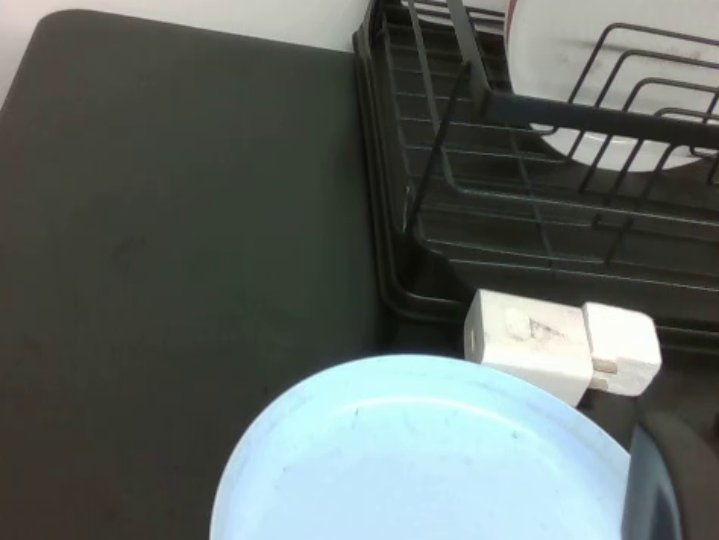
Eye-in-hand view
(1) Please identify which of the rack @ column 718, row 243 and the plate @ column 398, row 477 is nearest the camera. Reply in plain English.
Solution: Between the rack @ column 718, row 243 and the plate @ column 398, row 477, the lens is nearest to the plate.
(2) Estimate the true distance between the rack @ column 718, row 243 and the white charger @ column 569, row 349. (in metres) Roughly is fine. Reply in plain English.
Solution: Straight-line distance, the rack @ column 718, row 243 to the white charger @ column 569, row 349: 0.17 meters.
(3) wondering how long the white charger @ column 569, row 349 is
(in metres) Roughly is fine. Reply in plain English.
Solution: Lengthwise, the white charger @ column 569, row 349 comes in at around 0.09 meters.
